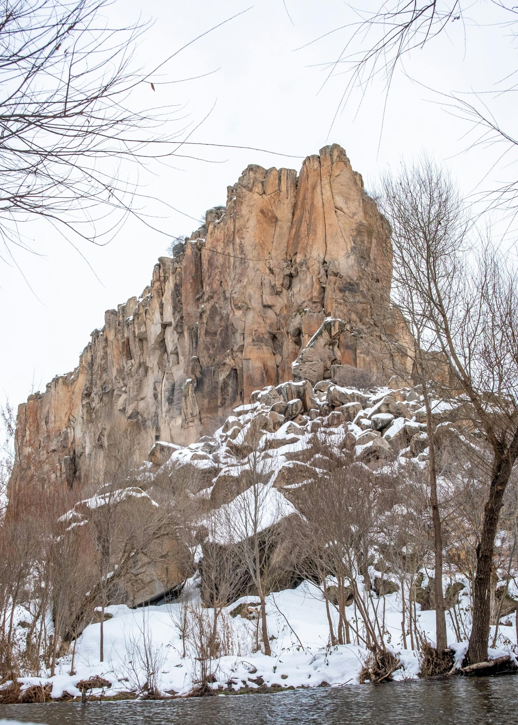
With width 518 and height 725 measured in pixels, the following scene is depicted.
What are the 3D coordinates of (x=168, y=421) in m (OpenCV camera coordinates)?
(-7.09, 4.60, 47.34)

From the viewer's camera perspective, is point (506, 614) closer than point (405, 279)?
No

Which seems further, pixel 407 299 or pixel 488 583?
pixel 407 299

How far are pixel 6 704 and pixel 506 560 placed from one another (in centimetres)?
1312

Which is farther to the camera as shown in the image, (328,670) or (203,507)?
(203,507)

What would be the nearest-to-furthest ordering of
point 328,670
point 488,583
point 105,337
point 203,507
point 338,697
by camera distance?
point 338,697 → point 488,583 → point 328,670 → point 203,507 → point 105,337

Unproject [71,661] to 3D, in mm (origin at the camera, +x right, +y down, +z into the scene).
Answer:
(-5590, 8913, 17710)

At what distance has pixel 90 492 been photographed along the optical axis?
103 ft

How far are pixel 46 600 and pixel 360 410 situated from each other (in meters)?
17.0

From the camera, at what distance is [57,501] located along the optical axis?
2688 cm

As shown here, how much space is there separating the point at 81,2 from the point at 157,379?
163 ft

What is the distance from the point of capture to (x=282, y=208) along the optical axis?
45.9 meters

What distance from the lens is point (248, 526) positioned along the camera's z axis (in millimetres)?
20618

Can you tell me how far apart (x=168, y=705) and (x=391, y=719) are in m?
4.07

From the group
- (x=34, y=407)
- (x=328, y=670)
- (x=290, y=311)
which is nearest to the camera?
(x=328, y=670)

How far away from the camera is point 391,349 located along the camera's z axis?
1266 cm

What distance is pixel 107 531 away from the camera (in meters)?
23.4

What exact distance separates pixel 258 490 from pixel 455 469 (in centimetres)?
732

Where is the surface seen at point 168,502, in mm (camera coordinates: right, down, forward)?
(-3879, 5992, 25688)

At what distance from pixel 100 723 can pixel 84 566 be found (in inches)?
646

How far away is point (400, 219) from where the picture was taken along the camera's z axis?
1098cm

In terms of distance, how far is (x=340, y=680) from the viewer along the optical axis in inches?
380

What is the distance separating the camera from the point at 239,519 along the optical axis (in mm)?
21025
